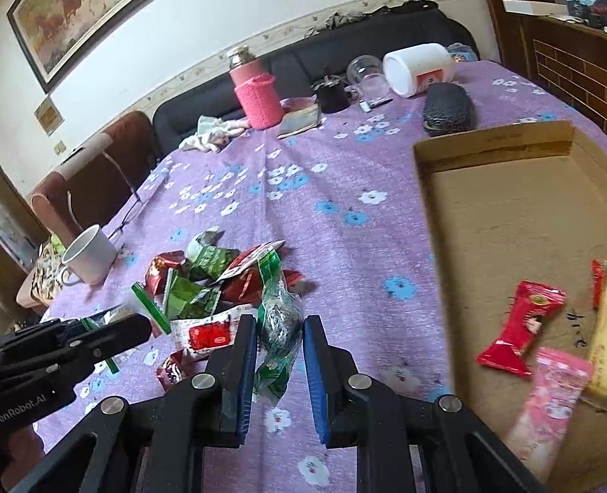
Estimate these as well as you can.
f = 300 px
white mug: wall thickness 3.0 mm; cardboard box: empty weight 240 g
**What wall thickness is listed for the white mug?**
The white mug's wall thickness is listed as 3.0 mm.

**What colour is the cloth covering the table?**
Purple

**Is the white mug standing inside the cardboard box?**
No

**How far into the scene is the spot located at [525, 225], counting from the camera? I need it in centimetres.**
Roughly 19.8 centimeters.

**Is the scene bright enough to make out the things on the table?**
Yes, it's well lit

